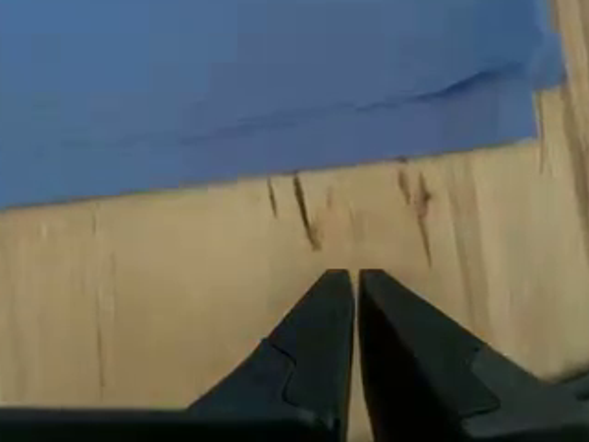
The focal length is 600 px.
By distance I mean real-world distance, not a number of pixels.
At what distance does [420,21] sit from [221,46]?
0.037 m

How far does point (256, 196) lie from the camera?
11.1 centimetres

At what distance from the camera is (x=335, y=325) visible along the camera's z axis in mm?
79

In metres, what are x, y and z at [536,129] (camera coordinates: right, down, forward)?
(0.044, -0.017, 0.107)

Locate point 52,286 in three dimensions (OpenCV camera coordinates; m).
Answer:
(-0.046, 0.012, 0.114)

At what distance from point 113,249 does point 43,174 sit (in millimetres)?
20

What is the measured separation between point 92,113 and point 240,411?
0.246ft

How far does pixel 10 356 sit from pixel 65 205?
3.1 cm

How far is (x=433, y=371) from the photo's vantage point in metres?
0.068

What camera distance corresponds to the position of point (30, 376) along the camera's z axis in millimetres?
115

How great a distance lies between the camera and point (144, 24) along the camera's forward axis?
0.113 m

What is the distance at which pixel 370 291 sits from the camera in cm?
9.3

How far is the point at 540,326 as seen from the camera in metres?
0.106

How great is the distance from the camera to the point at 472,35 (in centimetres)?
10.7

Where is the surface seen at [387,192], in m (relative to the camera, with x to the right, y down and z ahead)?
(0.017, -0.005, 0.109)

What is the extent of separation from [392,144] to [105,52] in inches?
2.26

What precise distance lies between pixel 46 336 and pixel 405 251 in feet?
0.228

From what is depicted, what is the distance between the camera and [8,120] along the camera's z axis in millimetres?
115
